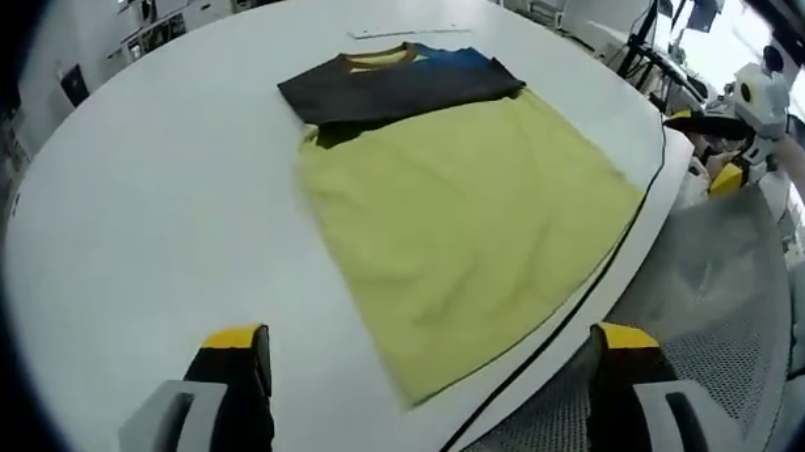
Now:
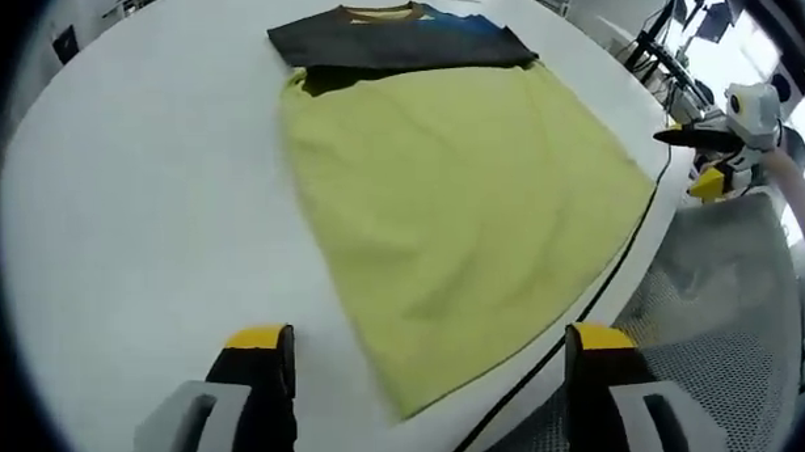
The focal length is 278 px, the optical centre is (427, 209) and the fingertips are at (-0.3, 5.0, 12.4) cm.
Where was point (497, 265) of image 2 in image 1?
[487, 281]
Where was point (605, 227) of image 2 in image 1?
[590, 239]
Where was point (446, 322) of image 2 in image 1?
[444, 328]
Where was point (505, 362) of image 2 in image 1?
[498, 358]
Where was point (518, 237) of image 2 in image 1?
[506, 257]
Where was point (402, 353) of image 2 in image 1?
[408, 353]
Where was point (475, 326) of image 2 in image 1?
[469, 331]
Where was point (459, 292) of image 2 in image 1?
[455, 304]
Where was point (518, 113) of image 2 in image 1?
[506, 144]
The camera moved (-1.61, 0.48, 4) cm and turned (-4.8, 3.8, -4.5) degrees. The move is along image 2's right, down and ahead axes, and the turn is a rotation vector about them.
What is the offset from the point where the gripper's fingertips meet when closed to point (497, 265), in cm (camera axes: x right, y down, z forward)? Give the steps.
Match in image 1: (487, 281)
Lens distortion: small
With the camera's turn undone = (487, 281) rotated by (4.8, -3.8, 4.5) degrees = (462, 260)
Shift in x = 462 - 497 = -35 px
Pixels from centre = 462 - 427 = 35 px
Depth = (focal length * move right - pixels from centre * move ahead) / shift = (278 * (-1.61) - 35 * 4) / (-35) = (-447.58 - 140) / (-35) = -587.58 / (-35) = 16.8 cm
Right of the camera: about 4.4 cm
Down from the camera: about 3.5 cm
Offset = (right, down, depth) - fingertips = (4.4, 3.5, 16.8) - (-0.3, 5.0, 12.4) = (4.7, -1.5, 4.4) cm
Would the fingertips close on that exact spot? no
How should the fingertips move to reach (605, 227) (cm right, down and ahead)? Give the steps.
Match in image 1: (590, 239)
Lens distortion: too large to triangulate
Depth: about 20.8 cm
Right of the camera: about 15.6 cm
Down from the camera: about 1.6 cm
Offset = (right, down, depth) - fingertips = (15.6, 1.6, 20.8) - (-0.3, 5.0, 12.4) = (15.9, -3.4, 8.4) cm
Would the fingertips close on that exact spot? no
